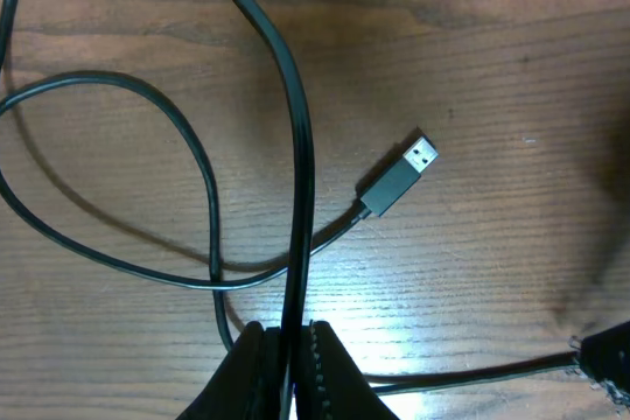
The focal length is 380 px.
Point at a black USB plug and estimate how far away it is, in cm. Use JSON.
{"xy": [400, 175], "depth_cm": 17.2}
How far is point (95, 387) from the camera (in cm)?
20.6
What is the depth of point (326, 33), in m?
0.17
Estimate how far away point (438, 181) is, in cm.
17.7
